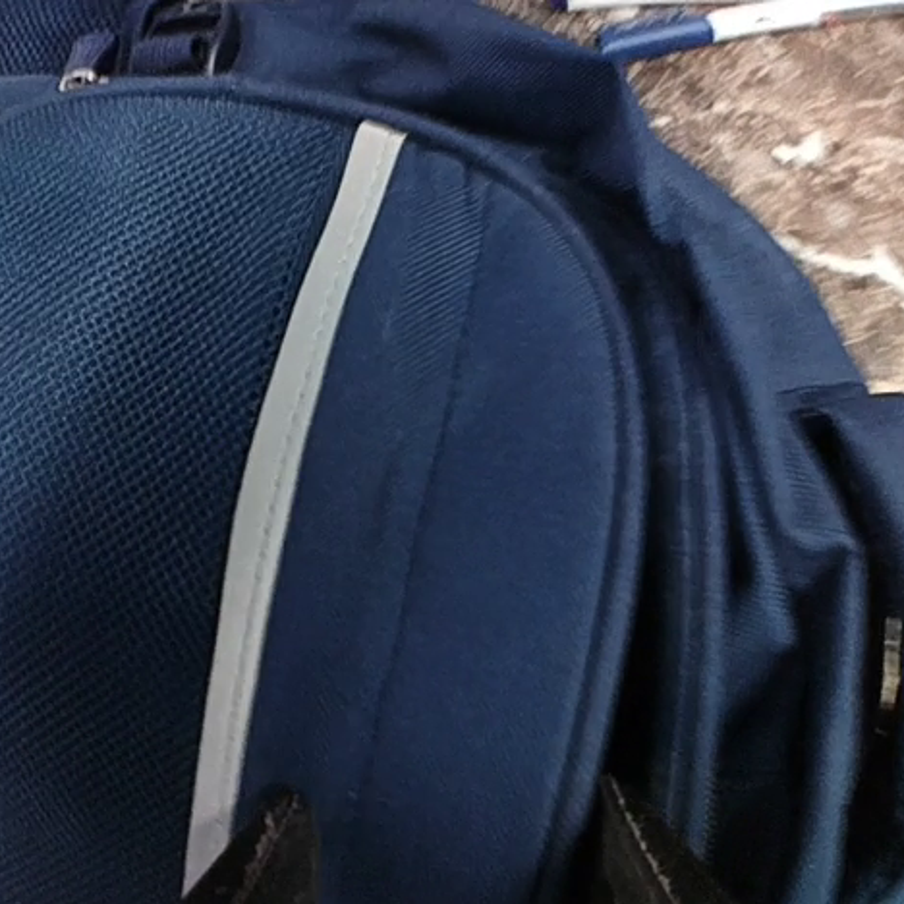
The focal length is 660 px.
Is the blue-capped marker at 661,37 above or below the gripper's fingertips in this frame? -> The blue-capped marker at 661,37 appears above the gripper's fingertips in the frame.
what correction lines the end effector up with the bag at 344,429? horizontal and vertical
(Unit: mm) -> Adjust 17 mm left and 50 mm up.
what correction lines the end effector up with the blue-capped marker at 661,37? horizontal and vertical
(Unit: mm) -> Adjust 69 mm right and 142 mm up.
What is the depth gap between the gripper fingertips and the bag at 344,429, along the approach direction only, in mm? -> 35 mm ahead.
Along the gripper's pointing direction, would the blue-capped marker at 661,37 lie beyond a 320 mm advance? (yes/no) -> No.
